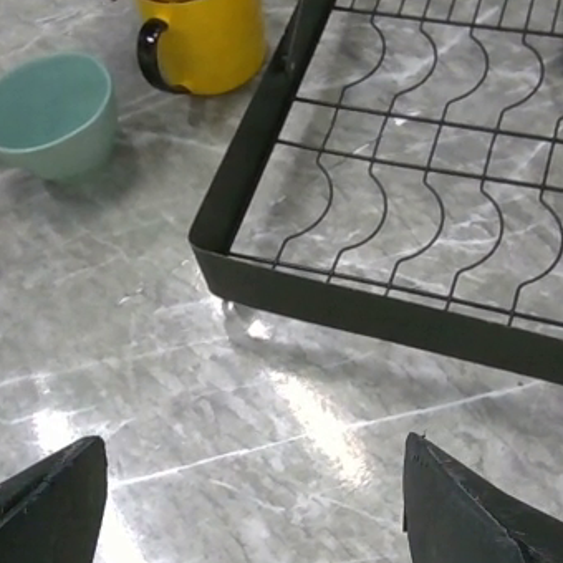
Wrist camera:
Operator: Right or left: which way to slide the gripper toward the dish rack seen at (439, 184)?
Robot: Right, as far as I can tell.
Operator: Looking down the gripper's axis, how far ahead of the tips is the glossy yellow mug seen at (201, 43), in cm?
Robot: Approximately 37.1cm.
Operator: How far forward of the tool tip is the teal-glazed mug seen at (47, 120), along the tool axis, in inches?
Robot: The teal-glazed mug seen at (47, 120) is 14.2in ahead.
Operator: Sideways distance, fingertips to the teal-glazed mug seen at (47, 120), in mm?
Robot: From here, 163mm left.
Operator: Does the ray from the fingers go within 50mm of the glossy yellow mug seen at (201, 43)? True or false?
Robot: false
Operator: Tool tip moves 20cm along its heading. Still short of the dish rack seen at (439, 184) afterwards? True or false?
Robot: true
